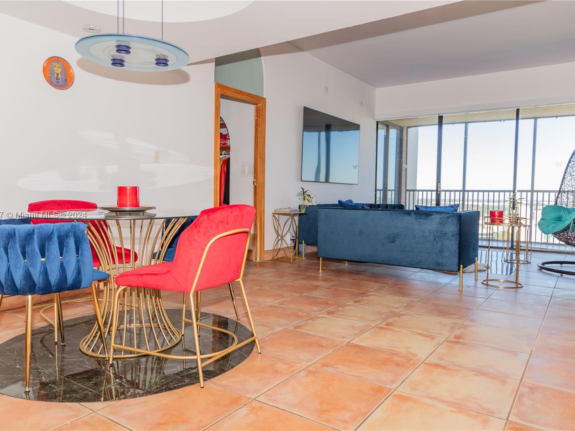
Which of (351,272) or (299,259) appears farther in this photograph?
(299,259)

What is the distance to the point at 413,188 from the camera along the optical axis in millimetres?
8504

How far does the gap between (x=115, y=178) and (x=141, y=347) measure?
6.41 ft

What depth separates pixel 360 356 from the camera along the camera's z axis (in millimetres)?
2341

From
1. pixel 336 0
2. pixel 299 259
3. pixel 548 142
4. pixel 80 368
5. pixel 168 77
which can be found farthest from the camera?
pixel 548 142

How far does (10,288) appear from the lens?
75.3 inches

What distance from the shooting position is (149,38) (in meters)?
2.19

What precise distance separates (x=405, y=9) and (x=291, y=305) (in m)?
2.37

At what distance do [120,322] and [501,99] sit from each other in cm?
709

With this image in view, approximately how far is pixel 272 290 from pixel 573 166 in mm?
4043

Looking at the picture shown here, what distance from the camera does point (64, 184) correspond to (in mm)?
3483

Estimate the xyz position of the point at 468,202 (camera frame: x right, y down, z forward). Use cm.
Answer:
(353, -26, 814)

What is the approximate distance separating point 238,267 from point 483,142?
6.84 meters

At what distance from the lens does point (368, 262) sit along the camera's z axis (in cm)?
454

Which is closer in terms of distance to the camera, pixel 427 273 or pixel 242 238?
pixel 242 238

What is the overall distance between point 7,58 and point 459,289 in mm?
4379

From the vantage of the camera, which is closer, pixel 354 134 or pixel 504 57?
pixel 504 57

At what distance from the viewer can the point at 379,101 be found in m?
8.52

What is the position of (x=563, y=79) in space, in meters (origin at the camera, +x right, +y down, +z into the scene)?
(4.45, -2.19, 6.77)

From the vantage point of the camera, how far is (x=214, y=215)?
200 centimetres

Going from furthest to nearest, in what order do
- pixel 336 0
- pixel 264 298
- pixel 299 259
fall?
pixel 299 259, pixel 264 298, pixel 336 0

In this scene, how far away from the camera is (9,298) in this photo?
10.6 feet

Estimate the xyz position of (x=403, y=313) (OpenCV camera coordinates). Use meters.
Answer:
(0.89, 0.76, 3.21)
